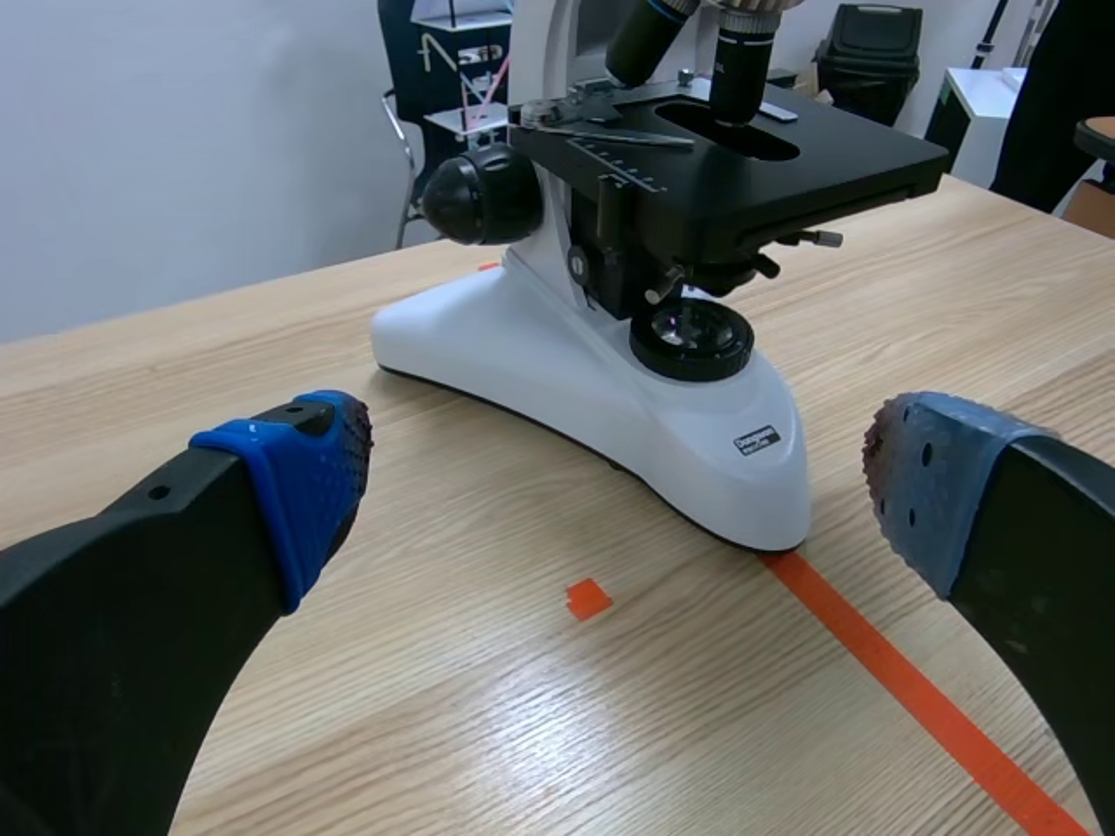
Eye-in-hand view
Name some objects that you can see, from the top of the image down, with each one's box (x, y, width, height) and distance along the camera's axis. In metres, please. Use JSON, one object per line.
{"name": "white microscope", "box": [371, 0, 575, 552], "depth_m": 0.249}
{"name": "black chair", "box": [378, 0, 132, 249], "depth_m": 1.215}
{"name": "black trash bin", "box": [815, 3, 107, 122], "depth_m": 2.117}
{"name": "metal tweezers", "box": [523, 125, 172, 25], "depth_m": 0.276}
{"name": "orange tape", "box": [763, 552, 324, 284], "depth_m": 0.287}
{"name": "orange tape", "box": [568, 578, 45, 42], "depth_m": 0.332}

